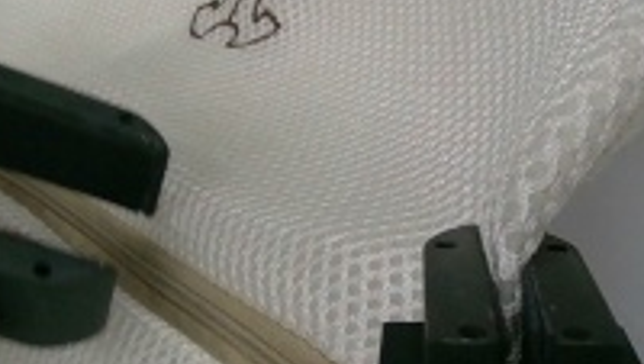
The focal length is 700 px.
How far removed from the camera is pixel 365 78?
0.203 meters

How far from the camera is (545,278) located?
87mm

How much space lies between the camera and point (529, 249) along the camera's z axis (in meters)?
0.096

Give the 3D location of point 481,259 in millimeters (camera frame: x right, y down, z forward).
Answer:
(22, 11, 96)

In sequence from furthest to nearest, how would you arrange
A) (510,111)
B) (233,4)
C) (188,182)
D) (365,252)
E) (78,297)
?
(233,4), (188,182), (510,111), (365,252), (78,297)

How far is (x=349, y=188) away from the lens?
6.85 inches

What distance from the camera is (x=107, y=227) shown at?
0.612 feet

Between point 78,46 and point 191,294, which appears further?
point 78,46

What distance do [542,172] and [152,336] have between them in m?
0.093

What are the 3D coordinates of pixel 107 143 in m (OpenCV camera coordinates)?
(-0.040, -0.007, 0.145)

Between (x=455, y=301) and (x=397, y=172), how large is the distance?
0.091 meters

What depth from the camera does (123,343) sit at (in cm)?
15.6

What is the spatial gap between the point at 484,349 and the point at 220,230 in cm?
10.4

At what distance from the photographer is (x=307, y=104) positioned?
20.8 centimetres

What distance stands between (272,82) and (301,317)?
0.340ft

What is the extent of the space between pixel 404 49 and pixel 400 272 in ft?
0.294

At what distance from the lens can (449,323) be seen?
0.079m

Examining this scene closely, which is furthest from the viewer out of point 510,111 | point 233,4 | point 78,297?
point 233,4

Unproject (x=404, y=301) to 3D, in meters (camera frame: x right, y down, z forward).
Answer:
(0.015, 0.021, 0.123)

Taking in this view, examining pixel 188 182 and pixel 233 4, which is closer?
pixel 188 182

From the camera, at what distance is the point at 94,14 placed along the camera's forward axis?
0.282 m

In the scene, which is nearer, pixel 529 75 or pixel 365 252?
pixel 365 252

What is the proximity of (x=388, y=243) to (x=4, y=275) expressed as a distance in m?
0.069
